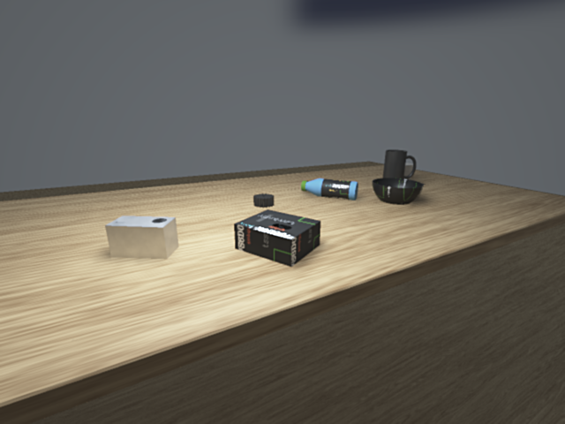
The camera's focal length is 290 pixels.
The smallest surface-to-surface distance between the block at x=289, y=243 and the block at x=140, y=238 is 3.8 inches.
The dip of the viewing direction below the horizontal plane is 18 degrees.
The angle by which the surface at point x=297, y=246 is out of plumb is 0 degrees.
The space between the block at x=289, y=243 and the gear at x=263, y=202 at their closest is 6.1 inches.
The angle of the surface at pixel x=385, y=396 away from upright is 90 degrees.
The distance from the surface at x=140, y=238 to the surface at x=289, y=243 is 9.0 inches.
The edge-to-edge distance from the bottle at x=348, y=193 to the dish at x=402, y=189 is 1.4 inches.
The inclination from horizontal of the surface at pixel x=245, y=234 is 90 degrees.
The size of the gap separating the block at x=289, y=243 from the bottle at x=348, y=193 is 10.9 inches.
